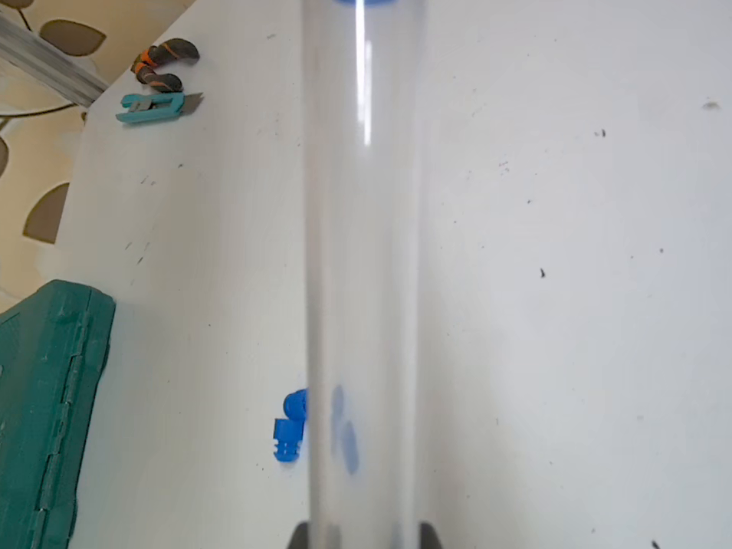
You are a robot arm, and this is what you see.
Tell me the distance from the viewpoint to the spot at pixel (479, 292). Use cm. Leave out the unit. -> 24.5
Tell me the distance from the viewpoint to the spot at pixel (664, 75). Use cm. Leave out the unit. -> 22.3
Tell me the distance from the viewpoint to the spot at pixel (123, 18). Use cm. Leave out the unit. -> 70.0
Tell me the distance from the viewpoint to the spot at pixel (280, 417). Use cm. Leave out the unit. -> 30.0
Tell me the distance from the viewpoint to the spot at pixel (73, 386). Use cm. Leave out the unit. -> 41.7
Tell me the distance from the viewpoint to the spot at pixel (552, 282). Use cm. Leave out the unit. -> 22.5
